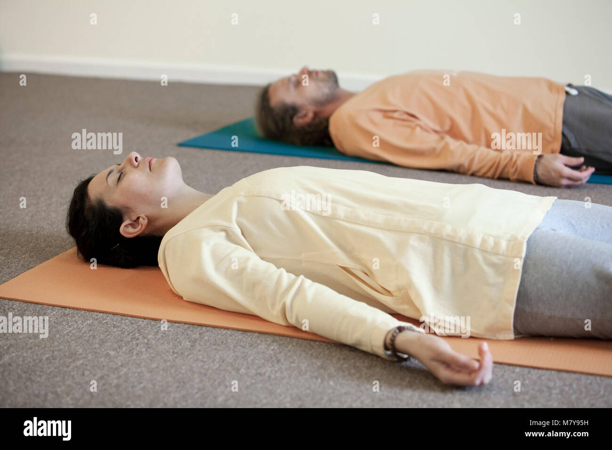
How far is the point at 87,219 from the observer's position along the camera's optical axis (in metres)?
1.56

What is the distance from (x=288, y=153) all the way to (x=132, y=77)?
2802 mm

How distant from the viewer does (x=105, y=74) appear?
5152mm

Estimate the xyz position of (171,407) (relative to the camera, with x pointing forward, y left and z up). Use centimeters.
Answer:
(110, 25, -34)

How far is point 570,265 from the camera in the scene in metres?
1.16

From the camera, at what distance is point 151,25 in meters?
4.89

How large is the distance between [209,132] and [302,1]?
169 centimetres

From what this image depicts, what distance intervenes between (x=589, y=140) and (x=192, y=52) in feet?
11.3

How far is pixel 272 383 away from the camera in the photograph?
116 cm

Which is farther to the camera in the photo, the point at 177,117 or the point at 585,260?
the point at 177,117

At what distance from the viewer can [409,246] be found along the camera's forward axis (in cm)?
125

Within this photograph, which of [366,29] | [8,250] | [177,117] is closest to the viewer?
[8,250]

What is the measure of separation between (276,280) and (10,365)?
0.58 m

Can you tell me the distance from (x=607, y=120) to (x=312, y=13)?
2711 mm

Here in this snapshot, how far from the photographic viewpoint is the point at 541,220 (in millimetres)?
1264

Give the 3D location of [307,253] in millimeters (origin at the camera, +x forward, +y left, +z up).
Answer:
(1350, -4, -63)

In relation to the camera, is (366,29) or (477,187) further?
(366,29)

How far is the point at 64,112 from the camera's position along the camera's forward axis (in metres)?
3.78

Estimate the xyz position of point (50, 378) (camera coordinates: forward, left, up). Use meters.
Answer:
(1.20, 0.51, -0.31)

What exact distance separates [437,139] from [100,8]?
3662mm

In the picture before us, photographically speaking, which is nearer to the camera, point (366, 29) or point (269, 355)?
point (269, 355)

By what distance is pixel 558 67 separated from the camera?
4.04 m

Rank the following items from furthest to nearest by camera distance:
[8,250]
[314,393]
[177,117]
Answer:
[177,117] → [8,250] → [314,393]
